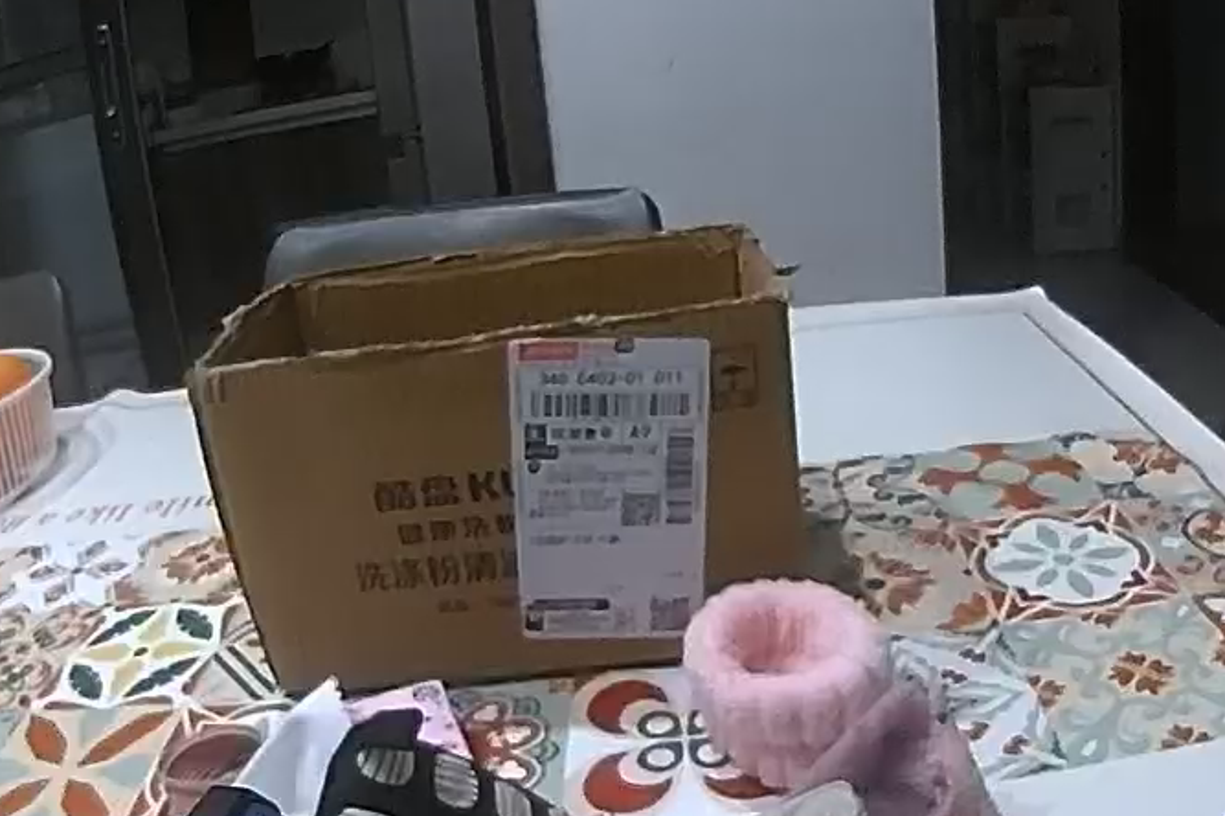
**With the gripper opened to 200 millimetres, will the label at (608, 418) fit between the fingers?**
yes

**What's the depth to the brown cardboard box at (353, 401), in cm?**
39.8 centimetres

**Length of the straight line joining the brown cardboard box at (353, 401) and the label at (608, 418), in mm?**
95 millimetres

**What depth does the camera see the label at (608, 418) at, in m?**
0.412 metres

